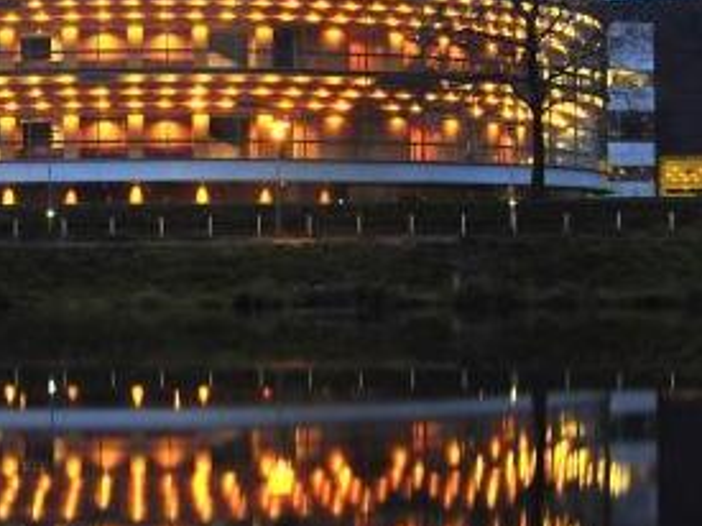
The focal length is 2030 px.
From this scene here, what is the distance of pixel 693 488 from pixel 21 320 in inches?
1400

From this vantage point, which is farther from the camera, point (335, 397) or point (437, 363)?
point (437, 363)

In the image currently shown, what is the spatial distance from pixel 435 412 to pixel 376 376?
652 cm

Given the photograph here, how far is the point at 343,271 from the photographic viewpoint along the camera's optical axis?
59535 millimetres

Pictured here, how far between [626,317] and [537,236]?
8.87 meters

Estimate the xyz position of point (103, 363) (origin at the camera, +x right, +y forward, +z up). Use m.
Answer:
(-4.46, 36.38, -1.83)

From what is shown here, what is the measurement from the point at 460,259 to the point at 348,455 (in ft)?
127

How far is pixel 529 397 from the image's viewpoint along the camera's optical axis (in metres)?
29.3

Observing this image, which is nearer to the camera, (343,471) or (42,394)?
(343,471)

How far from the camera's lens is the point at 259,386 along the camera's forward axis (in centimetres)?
3106

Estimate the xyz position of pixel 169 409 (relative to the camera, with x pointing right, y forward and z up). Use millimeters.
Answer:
(-2399, 26842, -1951)

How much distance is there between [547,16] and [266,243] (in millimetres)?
23524

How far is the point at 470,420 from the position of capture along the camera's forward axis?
25.8 m

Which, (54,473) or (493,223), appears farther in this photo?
(493,223)

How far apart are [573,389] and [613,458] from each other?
9039 millimetres

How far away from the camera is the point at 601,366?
35.7 metres

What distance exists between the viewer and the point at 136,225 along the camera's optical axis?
6420 cm

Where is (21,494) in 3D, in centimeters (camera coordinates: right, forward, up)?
(-301, 1843, -212)

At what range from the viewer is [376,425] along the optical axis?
2488 centimetres

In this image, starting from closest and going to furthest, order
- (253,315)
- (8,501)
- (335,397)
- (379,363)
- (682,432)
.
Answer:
(8,501)
(682,432)
(335,397)
(379,363)
(253,315)

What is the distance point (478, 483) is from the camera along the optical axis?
19367 millimetres

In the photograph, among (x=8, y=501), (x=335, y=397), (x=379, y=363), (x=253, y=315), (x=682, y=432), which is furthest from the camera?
(x=253, y=315)

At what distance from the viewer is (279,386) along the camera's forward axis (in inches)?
1224
